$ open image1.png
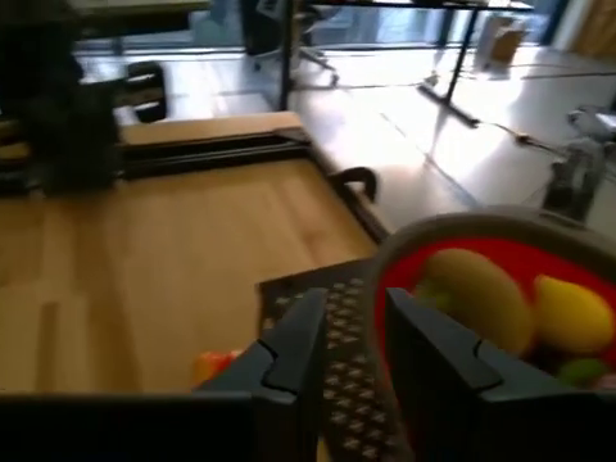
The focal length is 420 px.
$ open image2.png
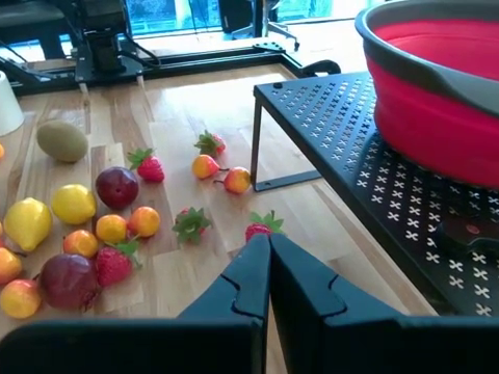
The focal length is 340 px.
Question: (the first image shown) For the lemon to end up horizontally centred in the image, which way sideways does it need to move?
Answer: Left

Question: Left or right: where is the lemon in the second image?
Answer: Left

